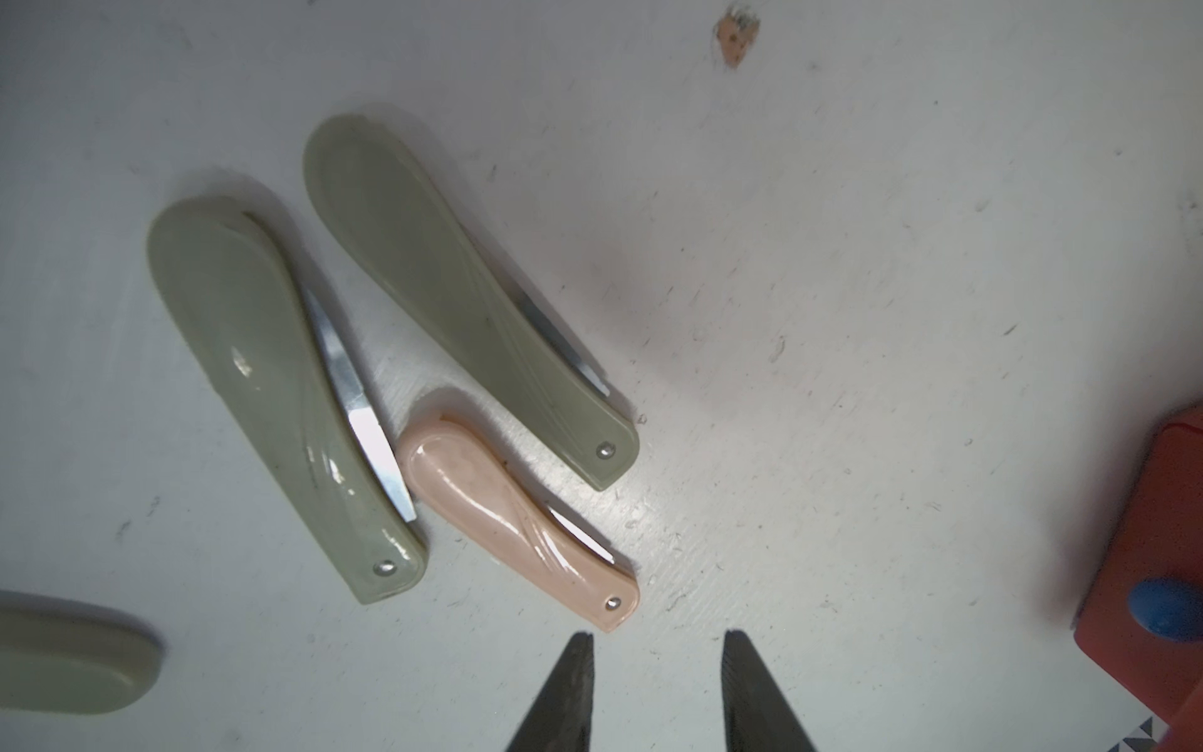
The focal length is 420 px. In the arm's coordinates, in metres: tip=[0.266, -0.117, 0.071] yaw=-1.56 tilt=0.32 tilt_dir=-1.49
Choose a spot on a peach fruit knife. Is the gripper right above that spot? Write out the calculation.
Peach fruit knife: pixel (521, 521)
Going straight down, the gripper lands at: (576, 487)
Offset right in the picture ≈ -0.019 m
Offset up in the picture ≈ -0.003 m
Picture right, in the arm's axes = (cos(yaw), sin(yaw)) = (cos(-1.56), sin(-1.56)) = (0.011, -1.000)
Picture up, in the arm's axes = (-sin(yaw), cos(yaw)) = (1.000, 0.011)
Move = offset right × picture right + offset up × picture up = -0.019 × (0.011, -1.000) + (-0.003) × (1.000, 0.011) = (-0.003, 0.019) m
Goal = tip + move = (0.266, -0.117) + (-0.003, 0.019) = (0.263, -0.098) m
Length of the move = √((-0.003)² + 0.019²) = 0.019 m
Lined up (within 0.02 m)? 0.019 < 0.02, so yes
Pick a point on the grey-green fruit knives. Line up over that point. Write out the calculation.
Grey-green fruit knives: pixel (279, 404)
Going straight down, the gripper lands at: (576, 487)
Offset right in the picture ≈ -0.070 m
Offset up in the picture ≈ 0.042 m
Picture right, in the arm's axes = (cos(yaw), sin(yaw)) = (cos(-1.56), sin(-1.56)) = (0.011, -1.000)
Picture up, in the arm's axes = (-sin(yaw), cos(yaw)) = (1.000, 0.011)
Move = offset right × picture right + offset up × picture up = -0.070 × (0.011, -1.000) + 0.042 × (1.000, 0.011) = (0.041, 0.070) m
Goal = tip + move = (0.266, -0.117) + (0.041, 0.070) = (0.307, -0.047) m
Length of the move = √(0.041² + 0.070²) = 0.081 m
Lined up before moving (within 0.02 m)? 0.081 ≥ 0.02, so no
